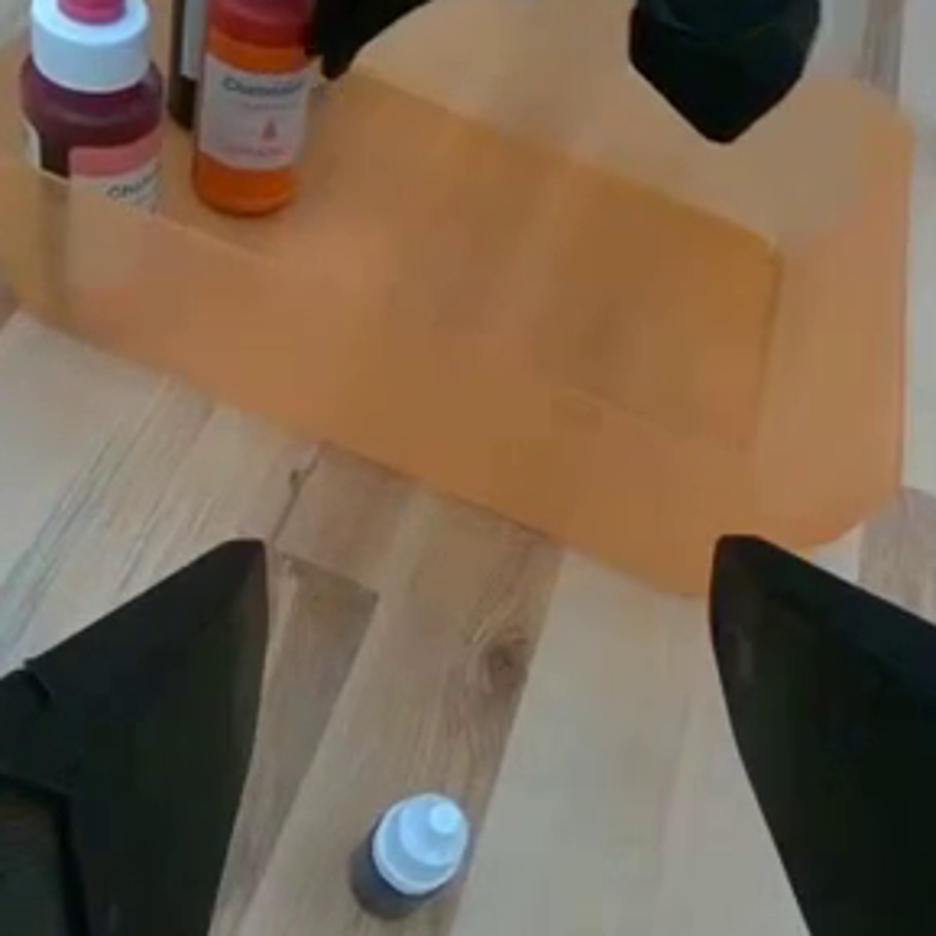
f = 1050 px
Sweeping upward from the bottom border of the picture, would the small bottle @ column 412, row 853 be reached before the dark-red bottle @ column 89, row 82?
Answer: Yes.
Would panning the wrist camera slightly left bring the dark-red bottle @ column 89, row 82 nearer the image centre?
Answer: Yes.
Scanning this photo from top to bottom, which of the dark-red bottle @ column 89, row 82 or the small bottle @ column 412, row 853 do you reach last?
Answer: The small bottle.
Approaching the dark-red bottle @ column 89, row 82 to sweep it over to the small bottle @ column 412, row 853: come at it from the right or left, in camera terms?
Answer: Left.
